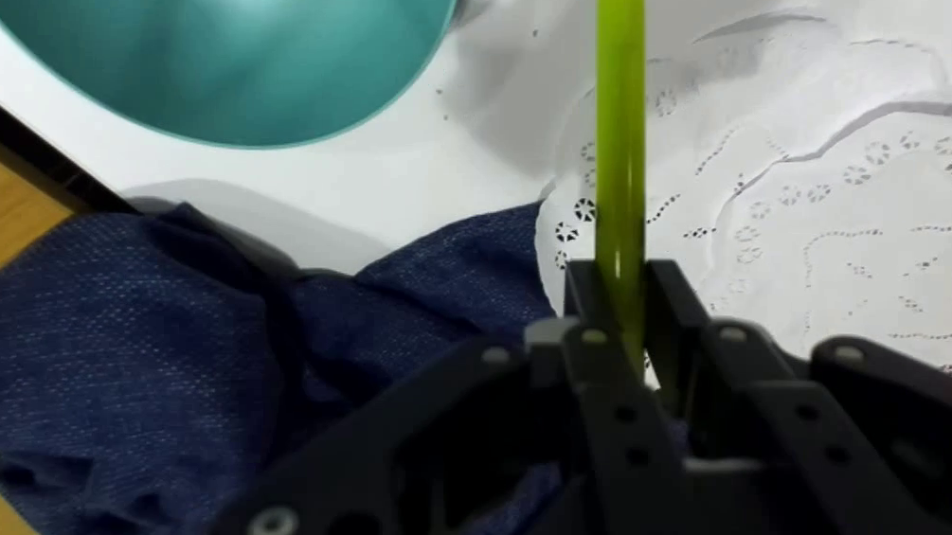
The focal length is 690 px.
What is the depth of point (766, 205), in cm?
40.4
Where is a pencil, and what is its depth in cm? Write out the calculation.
Location: (620, 115)
Endpoints: (596, 163), (645, 163)
Apparent size = 645 - 596 = 49 px
Actual size ≈ 1.1 cm
Depth = focal length · actual size / apparent size = 690 · 1.1 / 49 = 15.5 cm
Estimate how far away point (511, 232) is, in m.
0.404
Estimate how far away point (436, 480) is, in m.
0.104
